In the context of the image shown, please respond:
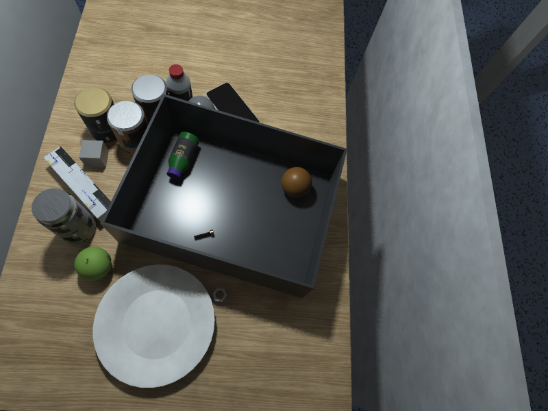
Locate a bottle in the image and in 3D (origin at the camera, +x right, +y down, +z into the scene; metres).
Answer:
[182, 155], at (-0.198, -0.109, 0.850)

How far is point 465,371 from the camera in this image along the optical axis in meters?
0.666

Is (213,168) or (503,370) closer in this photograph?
(503,370)

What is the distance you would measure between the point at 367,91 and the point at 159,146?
824mm

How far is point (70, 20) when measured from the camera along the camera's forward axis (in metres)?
1.291

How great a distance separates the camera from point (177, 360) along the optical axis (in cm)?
73.5

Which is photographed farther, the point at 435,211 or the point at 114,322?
the point at 435,211

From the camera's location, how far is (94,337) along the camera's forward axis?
72.3 cm

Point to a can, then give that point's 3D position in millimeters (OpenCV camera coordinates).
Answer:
[127, 124], at (-296, -165, 794)

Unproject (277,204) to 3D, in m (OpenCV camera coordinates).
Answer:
(0.008, -0.002, 0.878)

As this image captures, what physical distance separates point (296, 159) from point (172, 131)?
299 millimetres

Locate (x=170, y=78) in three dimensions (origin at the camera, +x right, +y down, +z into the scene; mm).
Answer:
(-225, -277, 855)

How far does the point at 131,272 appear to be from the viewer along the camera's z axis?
0.772 m

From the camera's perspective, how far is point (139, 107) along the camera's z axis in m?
0.811

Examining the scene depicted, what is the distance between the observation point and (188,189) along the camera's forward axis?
870 mm

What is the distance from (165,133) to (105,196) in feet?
0.632

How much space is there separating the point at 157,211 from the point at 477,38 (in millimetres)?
1908

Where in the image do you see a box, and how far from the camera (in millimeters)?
(79, 182), 817 millimeters

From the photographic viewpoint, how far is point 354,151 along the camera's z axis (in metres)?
1.495

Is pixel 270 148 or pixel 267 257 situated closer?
pixel 267 257
